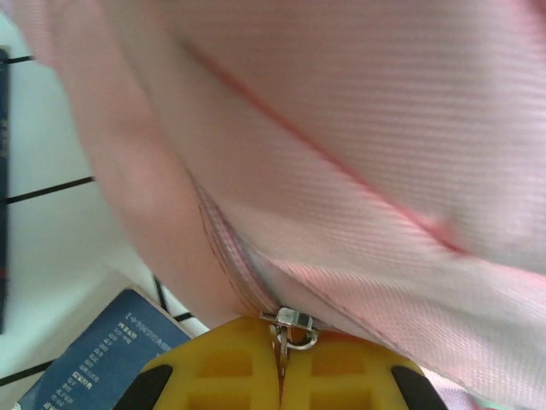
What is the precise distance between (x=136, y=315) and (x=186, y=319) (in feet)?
0.092

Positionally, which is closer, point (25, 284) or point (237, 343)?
point (237, 343)

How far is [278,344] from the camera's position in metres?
0.072

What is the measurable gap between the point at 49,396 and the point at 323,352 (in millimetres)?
167

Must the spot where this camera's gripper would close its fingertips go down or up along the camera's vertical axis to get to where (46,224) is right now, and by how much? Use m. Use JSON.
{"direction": "up", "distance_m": 0.024}

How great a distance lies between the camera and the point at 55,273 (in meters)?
0.195

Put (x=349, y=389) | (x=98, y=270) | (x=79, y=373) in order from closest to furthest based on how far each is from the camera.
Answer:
(x=349, y=389)
(x=79, y=373)
(x=98, y=270)

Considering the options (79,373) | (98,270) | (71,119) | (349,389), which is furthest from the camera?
(71,119)

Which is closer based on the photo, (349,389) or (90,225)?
(349,389)

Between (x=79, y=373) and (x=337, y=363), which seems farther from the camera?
(x=79, y=373)

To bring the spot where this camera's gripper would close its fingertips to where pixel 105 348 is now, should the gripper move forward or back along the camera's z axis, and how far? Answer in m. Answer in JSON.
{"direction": "forward", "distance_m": 0.088}

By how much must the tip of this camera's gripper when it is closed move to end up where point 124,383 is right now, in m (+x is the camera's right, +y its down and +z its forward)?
(-0.079, 0.059, 0.083)

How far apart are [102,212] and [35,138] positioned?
0.068m

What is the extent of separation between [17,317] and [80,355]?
0.046 metres

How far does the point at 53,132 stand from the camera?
219 millimetres

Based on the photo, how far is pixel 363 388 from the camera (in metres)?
0.058

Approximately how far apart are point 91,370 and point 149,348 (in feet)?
0.097

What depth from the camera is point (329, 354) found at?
70 mm

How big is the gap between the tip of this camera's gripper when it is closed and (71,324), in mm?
152

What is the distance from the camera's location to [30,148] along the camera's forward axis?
0.214 m

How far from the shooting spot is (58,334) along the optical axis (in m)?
0.187

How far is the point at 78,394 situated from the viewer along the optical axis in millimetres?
169

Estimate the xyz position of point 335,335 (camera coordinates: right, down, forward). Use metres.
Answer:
(0.015, 0.029, 0.076)

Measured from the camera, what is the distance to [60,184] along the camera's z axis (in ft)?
0.688

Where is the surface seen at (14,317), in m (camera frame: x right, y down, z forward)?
(-0.143, 0.061, 0.186)

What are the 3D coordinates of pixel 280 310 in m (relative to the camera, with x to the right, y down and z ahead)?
(0.002, 0.023, 0.075)

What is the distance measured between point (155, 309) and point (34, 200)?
0.102 m
